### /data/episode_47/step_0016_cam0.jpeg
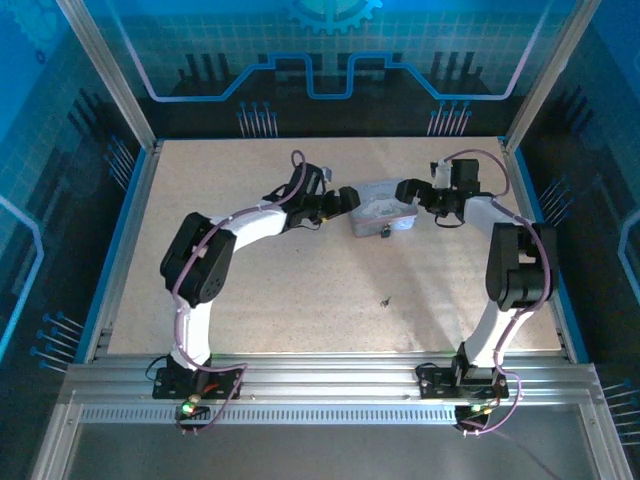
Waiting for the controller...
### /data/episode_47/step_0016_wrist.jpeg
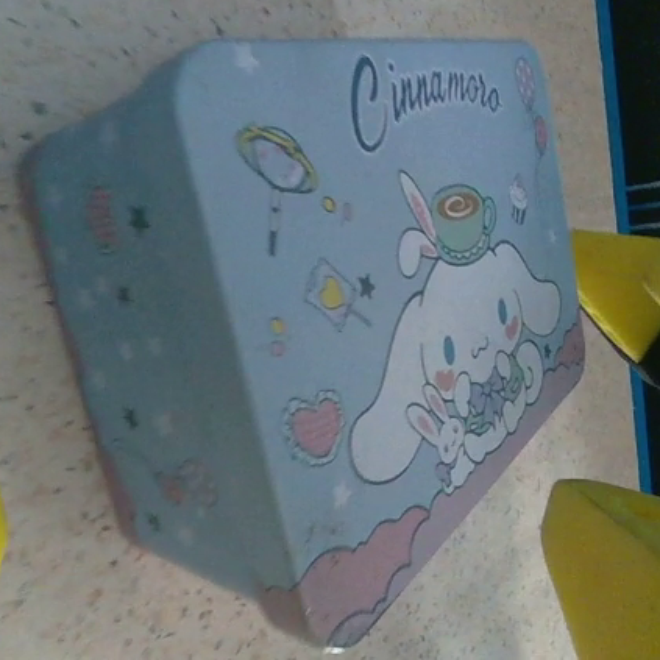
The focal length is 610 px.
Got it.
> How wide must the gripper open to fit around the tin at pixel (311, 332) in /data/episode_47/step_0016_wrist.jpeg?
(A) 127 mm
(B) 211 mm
A
